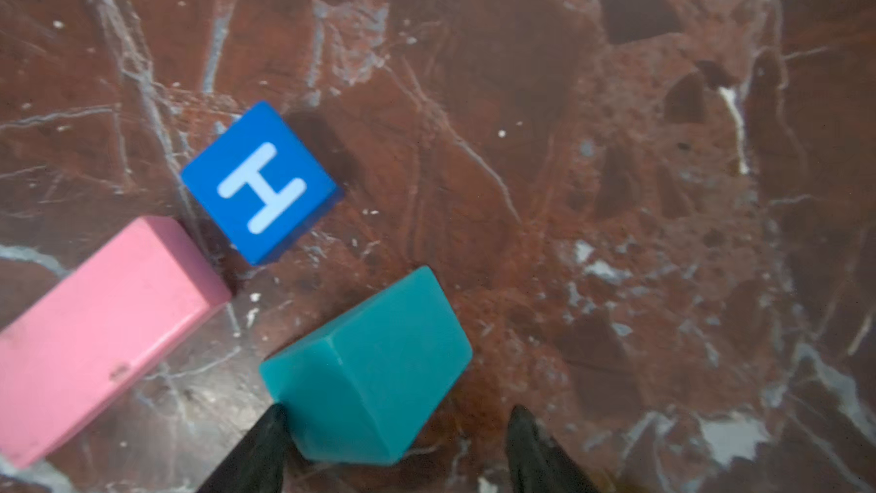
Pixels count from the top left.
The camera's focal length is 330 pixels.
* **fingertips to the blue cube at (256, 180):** 0.072 m.
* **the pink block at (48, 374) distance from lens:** 0.085 m.
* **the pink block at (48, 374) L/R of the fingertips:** Left.
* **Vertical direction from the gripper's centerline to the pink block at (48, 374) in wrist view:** Up.
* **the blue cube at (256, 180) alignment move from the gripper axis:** 0.035 m to the left and 0.059 m up.
